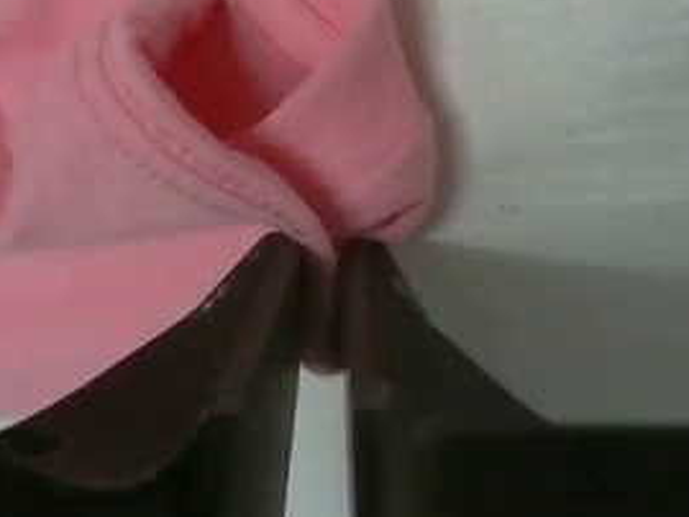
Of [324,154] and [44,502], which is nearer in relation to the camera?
[44,502]

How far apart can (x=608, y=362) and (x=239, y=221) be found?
2.32 inches

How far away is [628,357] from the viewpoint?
0.144 m

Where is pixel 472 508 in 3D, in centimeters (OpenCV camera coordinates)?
(0.4, 0.8, 3.5)

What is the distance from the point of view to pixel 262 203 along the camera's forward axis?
0.149 meters

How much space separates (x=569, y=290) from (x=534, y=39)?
0.120 feet

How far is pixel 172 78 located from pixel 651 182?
0.244 feet

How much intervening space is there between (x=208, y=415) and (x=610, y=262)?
2.97 inches

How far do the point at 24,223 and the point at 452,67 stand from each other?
80 mm

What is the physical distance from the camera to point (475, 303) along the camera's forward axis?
15.3cm

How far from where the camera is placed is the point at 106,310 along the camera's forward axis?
0.595 feet

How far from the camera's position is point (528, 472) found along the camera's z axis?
35 millimetres

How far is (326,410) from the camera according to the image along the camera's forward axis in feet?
0.575

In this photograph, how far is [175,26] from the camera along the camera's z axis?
0.151 metres

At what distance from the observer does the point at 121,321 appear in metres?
0.180

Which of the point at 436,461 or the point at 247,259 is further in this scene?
the point at 247,259

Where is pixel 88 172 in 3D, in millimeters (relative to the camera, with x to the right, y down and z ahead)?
(-41, -14, 160)

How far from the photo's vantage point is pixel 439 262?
0.154 m

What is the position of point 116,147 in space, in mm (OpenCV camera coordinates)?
(-35, -17, 154)
